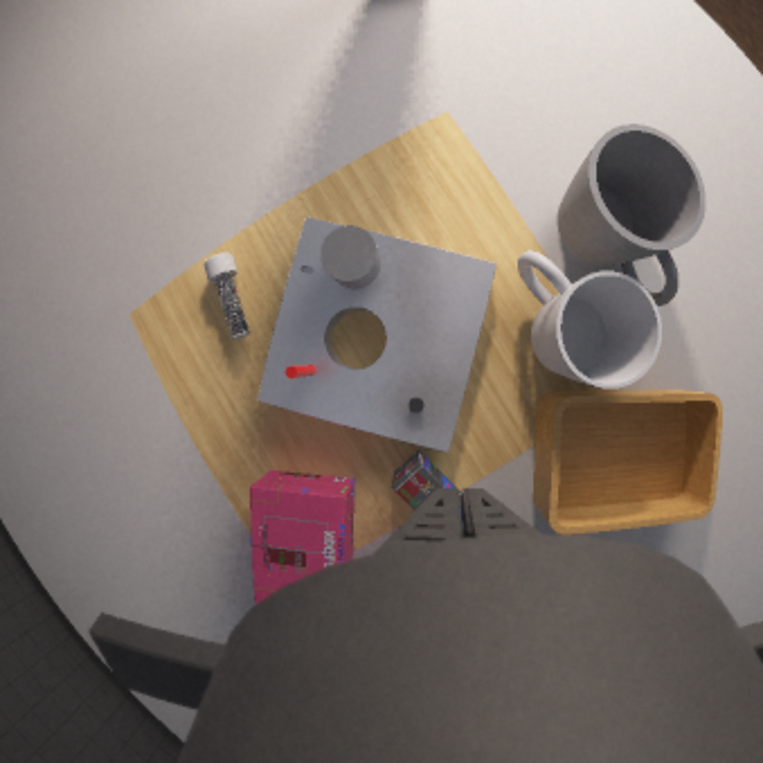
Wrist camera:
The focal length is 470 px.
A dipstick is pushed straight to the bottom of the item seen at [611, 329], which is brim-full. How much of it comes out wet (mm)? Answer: 77 millimetres
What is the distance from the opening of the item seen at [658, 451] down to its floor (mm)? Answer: 44 millimetres
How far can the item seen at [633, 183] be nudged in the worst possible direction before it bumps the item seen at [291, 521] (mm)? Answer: 242 millimetres
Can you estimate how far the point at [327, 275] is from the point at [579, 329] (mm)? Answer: 194 millimetres
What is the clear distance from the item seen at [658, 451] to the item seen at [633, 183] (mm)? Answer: 63 millimetres
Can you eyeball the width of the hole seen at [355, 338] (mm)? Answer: 45 millimetres
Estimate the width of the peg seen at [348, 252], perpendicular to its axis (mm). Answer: 37 millimetres
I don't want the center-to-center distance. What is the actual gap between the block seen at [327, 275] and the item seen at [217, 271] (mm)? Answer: 23 millimetres
